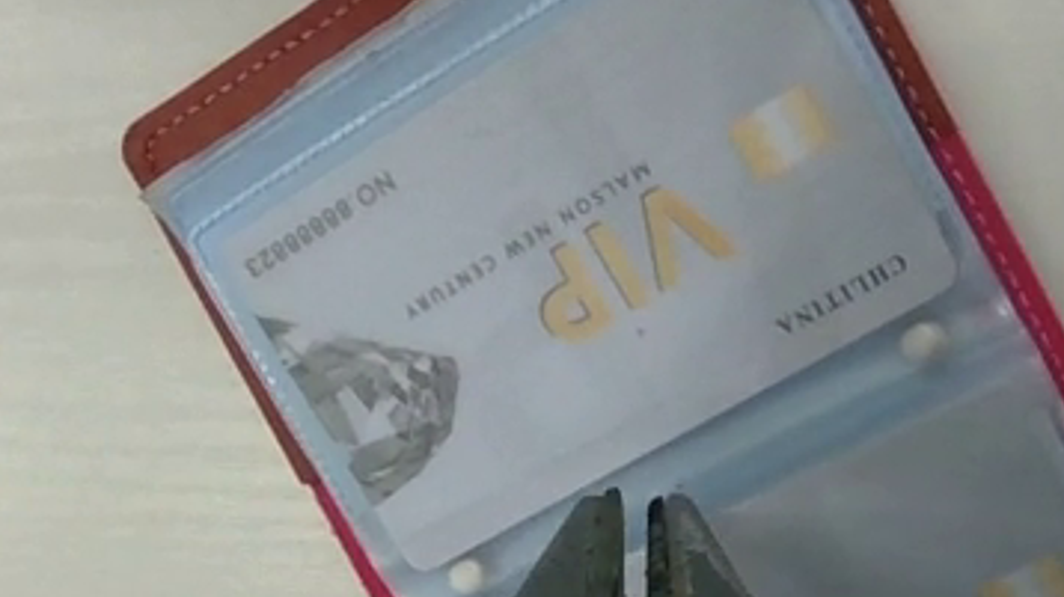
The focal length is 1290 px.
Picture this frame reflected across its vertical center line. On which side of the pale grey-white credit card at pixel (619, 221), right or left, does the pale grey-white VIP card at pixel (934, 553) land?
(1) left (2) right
(1)
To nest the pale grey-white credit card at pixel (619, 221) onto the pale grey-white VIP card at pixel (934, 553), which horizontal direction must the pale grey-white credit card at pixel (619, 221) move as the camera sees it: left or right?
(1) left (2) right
(2)
